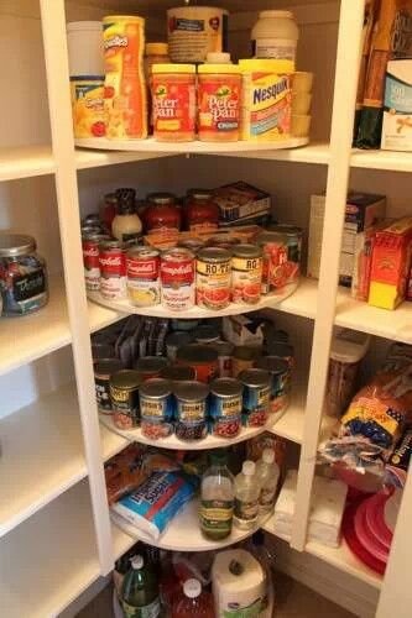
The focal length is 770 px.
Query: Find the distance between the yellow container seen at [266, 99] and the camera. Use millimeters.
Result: 1427
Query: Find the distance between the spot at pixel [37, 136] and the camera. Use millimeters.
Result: 1681
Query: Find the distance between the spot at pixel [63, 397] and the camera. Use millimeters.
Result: 1880
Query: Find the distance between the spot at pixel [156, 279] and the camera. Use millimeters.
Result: 1593
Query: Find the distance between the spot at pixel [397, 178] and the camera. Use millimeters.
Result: 1687
